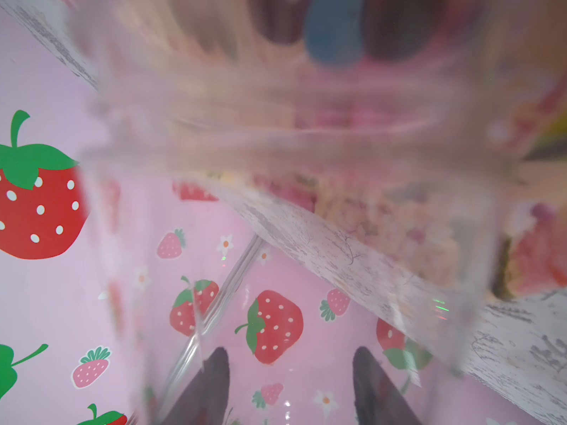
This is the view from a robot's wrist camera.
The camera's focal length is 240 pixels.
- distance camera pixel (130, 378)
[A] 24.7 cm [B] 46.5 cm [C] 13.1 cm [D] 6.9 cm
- [B] 46.5 cm
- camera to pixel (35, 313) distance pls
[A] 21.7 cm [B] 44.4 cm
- [B] 44.4 cm
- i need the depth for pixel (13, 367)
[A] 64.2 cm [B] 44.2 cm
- [B] 44.2 cm
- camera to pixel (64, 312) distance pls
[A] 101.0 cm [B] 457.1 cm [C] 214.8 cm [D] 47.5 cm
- [D] 47.5 cm
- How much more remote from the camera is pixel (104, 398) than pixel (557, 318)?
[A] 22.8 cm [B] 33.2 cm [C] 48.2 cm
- [C] 48.2 cm
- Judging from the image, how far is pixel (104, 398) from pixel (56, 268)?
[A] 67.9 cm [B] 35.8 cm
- [B] 35.8 cm
